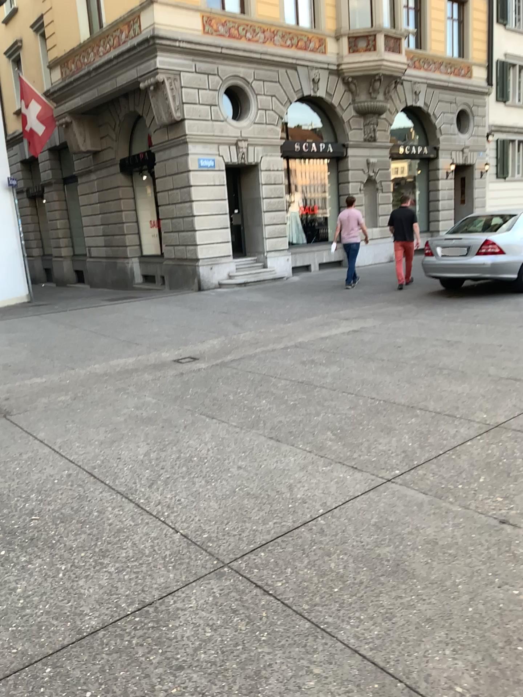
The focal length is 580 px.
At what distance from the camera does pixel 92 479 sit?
11.7ft

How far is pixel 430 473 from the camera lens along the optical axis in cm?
325

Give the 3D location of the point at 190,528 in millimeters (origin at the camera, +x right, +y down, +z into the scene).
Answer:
(-353, 893, 2855)

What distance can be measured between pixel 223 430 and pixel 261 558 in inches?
69.4

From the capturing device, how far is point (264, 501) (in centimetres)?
309

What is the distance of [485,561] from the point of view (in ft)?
7.87

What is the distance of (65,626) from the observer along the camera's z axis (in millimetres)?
2230

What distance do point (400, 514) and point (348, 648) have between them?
95 cm

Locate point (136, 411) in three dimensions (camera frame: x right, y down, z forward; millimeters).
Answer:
(-1061, 543, 4879)

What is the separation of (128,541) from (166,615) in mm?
619

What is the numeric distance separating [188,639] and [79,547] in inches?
36.6

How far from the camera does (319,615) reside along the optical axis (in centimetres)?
215

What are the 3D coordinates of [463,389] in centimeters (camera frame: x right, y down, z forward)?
(161, 35, 468)

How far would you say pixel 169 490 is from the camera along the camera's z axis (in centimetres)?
331

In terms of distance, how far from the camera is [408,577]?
2.34m

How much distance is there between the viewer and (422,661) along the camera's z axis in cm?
190

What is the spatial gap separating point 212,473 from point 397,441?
1221mm
